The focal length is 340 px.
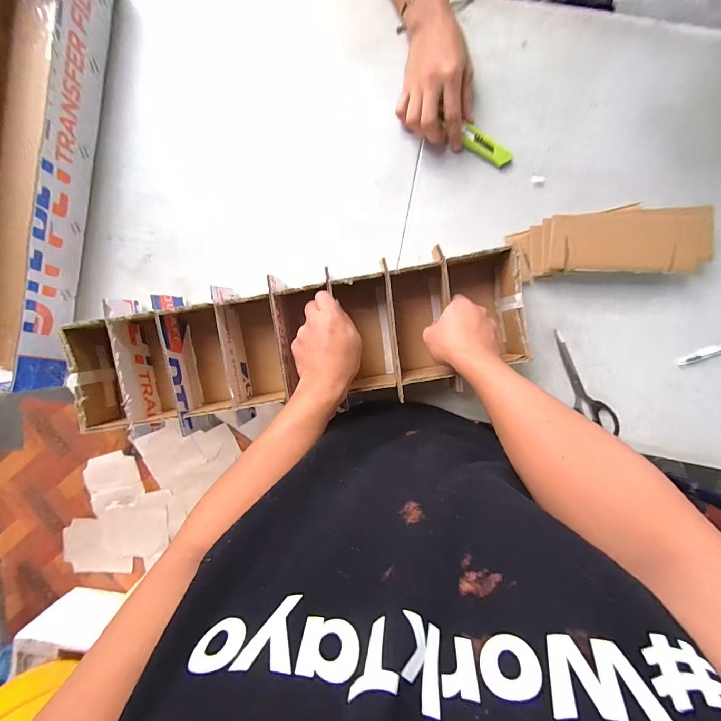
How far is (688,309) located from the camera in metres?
0.508

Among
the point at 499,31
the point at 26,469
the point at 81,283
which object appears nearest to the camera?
the point at 499,31

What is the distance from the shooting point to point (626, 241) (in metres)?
0.477

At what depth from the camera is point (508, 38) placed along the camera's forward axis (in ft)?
1.600

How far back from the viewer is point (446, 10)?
0.440 metres

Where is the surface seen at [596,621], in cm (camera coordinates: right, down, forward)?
(11.4, 12.6, 16.5)

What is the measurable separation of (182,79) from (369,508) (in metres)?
0.696

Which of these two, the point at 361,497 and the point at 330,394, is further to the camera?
the point at 330,394

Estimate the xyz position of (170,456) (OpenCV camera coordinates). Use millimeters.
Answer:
(-770, 390, 1389)

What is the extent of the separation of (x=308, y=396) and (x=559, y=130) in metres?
0.526

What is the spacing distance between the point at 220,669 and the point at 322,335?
0.310 meters

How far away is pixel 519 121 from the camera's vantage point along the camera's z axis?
1.630 ft

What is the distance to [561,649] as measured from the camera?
0.492 feet

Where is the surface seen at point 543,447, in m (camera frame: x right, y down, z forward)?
(0.154, 0.073, 0.287)

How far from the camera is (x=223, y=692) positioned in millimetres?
135

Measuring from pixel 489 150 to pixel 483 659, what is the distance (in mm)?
571

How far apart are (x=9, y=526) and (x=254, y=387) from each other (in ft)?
6.011

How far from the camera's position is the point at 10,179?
54.4cm

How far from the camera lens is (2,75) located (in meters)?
0.511

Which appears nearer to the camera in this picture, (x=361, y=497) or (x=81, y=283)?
(x=361, y=497)

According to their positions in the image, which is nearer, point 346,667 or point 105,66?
point 346,667

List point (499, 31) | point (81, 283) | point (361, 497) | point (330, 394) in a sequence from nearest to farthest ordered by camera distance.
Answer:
point (361, 497) → point (330, 394) → point (499, 31) → point (81, 283)

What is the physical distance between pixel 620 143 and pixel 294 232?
505 mm
